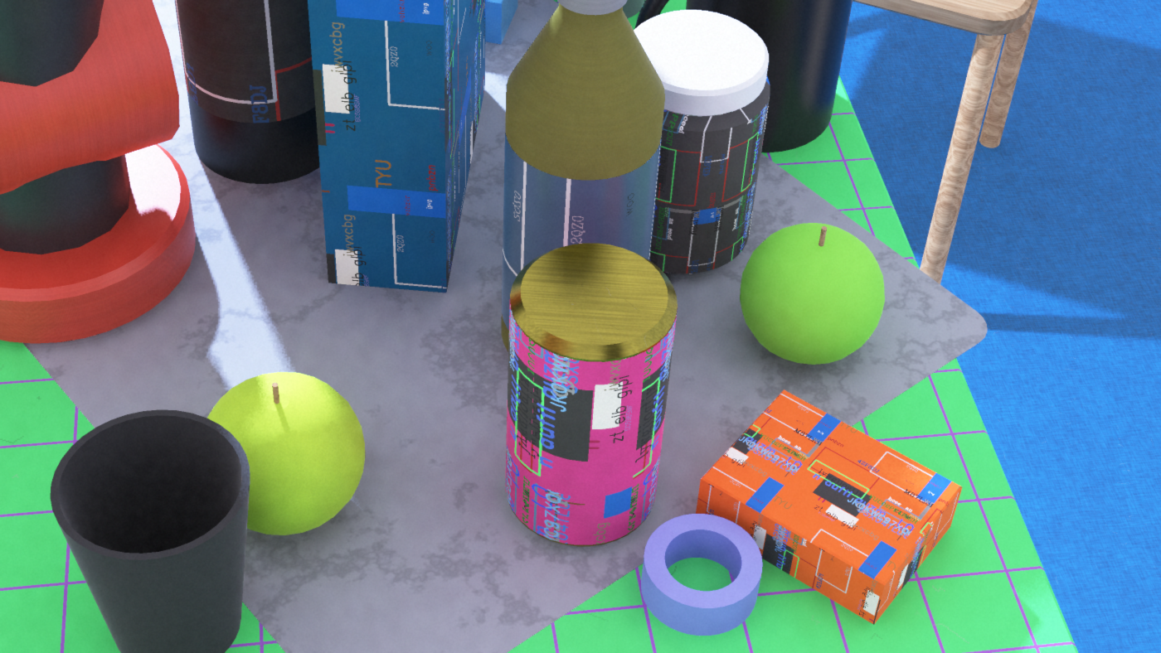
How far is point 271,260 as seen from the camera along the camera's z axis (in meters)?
0.888

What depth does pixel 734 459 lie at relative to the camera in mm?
772

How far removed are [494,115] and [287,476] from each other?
0.315 meters

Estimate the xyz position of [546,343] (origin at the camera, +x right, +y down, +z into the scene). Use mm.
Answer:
(-13, 7, 689)

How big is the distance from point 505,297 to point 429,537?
124mm

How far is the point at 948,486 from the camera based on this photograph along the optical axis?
2.515 feet

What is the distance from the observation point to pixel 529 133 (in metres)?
0.747

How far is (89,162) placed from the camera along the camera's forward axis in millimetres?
813

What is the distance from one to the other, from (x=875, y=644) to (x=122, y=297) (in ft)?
1.233

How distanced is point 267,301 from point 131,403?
0.087 m

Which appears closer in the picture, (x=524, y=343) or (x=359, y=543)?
(x=524, y=343)

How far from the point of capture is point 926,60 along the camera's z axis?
2596mm

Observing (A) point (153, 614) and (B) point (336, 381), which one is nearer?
(A) point (153, 614)

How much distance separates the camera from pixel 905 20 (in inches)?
104.93

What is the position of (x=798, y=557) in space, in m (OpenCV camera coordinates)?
(0.091, 0.097, 0.754)

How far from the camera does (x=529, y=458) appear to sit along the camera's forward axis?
740 millimetres

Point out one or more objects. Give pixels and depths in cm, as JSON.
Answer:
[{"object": "jar", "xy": [706, 136], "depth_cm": 82.6}, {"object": "box", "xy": [830, 504], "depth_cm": 75.7}]

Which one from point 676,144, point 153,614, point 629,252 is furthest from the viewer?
point 676,144
